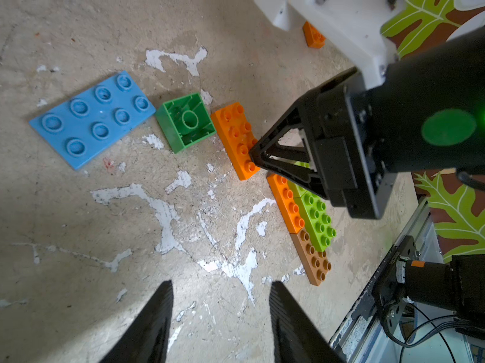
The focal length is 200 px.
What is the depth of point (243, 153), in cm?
18.9
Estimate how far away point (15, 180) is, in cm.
10.8
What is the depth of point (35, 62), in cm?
11.9
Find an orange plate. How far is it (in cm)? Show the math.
Pixel: (229, 120)
Endpoints: (224, 107), (253, 174)
Apparent size = sqrt((253 - 224)^2 + (174 - 107)^2) = 73 px
True size ≈ 6.3 cm
Depth = focal length * true size / apparent size = 200 * 6.3 / 73 = 17.3 cm
